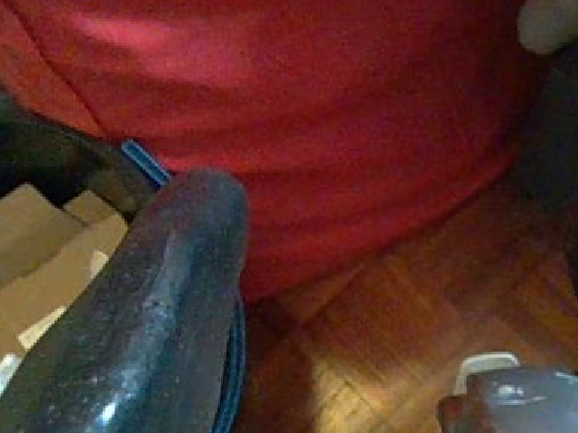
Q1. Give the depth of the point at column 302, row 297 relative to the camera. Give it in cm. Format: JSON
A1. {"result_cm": 61.7}

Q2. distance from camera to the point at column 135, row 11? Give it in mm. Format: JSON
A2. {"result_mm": 296}

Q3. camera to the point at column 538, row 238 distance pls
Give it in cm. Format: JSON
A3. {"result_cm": 58.7}

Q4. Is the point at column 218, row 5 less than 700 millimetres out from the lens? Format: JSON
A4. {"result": true}

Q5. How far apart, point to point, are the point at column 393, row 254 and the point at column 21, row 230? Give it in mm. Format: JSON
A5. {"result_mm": 336}

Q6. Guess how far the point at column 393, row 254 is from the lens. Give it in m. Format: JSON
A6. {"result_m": 0.612}

